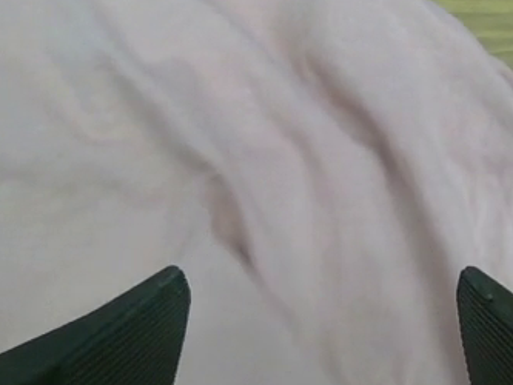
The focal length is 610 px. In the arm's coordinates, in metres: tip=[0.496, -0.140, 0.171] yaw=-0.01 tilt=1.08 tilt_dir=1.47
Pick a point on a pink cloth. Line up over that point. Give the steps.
Pink cloth: at (122, 71)
Where the gripper would land: (277, 306)
Error right in the picture ≈ -0.081 m
Error up in the picture ≈ 0.116 m
Picture right, in the arm's axes = (cos(yaw), sin(yaw)) = (cos(-0.01), sin(-0.01)) = (1.000, -0.010)
Picture up, in the arm's axes = (-sin(yaw), cos(yaw)) = (0.010, 1.000)
Move = error right × picture right + error up × picture up = -0.081 × (1.000, -0.010) + 0.116 × (0.010, 1.000) = (-0.080, 0.117) m
New position = tip + move = (0.496, -0.140) + (-0.080, 0.117) = (0.416, -0.023) m
Distance to move = √((-0.080)² + 0.117²) = 0.142 m
Already lined up (within 0.02 m)? 0.142 ≥ 0.02, so no
